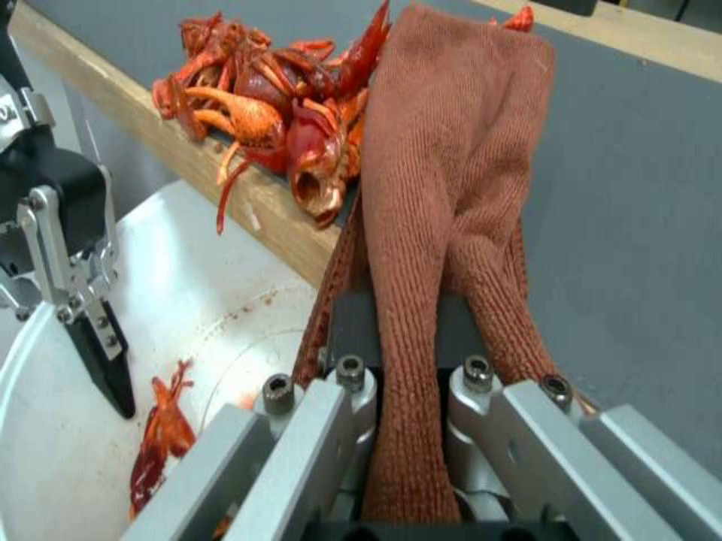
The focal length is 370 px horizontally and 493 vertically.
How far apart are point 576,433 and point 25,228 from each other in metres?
0.24

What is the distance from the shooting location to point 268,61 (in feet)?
0.60

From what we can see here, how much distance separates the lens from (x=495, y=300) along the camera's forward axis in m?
0.11

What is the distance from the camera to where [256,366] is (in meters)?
0.28

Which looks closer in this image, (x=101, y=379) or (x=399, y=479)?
(x=399, y=479)

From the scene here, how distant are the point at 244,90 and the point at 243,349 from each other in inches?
6.01

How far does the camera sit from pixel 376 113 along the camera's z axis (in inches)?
5.94

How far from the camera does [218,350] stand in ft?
0.91

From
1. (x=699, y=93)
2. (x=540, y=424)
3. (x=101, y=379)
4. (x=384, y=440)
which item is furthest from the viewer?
(x=699, y=93)

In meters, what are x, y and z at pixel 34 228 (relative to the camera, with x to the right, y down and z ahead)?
(-0.165, -0.017, 0.183)

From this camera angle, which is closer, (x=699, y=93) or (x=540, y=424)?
(x=540, y=424)

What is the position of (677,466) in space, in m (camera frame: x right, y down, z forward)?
(0.054, 0.025, 0.062)

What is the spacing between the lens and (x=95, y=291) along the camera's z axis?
21.4cm

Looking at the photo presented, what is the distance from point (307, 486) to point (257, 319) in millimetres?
243

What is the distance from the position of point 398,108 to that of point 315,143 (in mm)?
38

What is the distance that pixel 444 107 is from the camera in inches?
5.47

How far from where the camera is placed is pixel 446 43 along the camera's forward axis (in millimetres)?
180

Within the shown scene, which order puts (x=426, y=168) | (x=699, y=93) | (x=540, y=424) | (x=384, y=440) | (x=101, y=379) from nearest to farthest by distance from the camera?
(x=540, y=424), (x=384, y=440), (x=426, y=168), (x=101, y=379), (x=699, y=93)

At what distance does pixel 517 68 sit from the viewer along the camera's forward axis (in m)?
0.18

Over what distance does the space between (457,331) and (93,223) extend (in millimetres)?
211

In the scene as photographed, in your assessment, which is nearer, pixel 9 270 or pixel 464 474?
pixel 464 474

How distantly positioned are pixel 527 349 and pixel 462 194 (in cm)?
5.2

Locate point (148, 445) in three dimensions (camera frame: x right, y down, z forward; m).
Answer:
(-0.140, 0.085, 0.237)
